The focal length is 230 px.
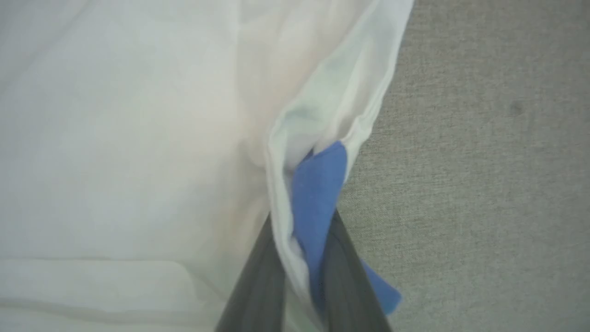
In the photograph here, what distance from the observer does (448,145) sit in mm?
123

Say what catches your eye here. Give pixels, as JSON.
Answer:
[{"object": "garment", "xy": [115, 139]}]

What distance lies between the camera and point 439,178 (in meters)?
0.124

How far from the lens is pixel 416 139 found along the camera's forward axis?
0.119 m

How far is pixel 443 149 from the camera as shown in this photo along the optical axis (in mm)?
122

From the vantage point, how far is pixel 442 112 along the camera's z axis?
123mm
